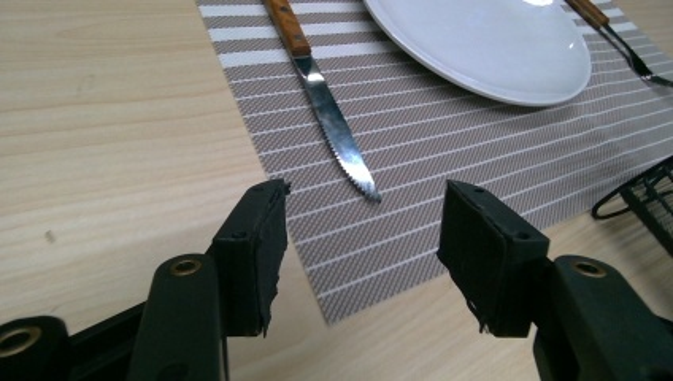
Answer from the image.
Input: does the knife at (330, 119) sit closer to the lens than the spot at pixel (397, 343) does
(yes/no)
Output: no
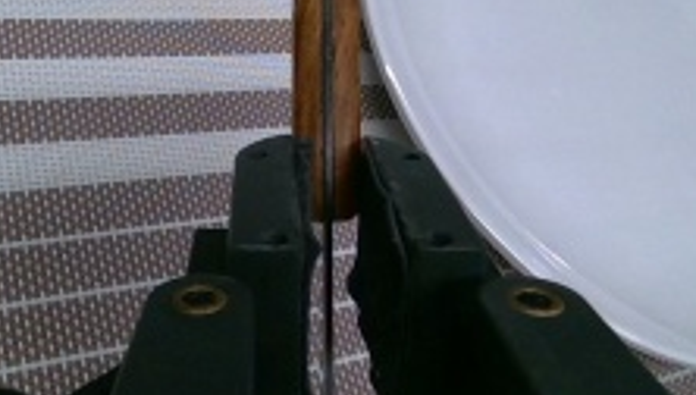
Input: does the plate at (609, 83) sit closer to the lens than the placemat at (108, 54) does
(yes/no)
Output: no
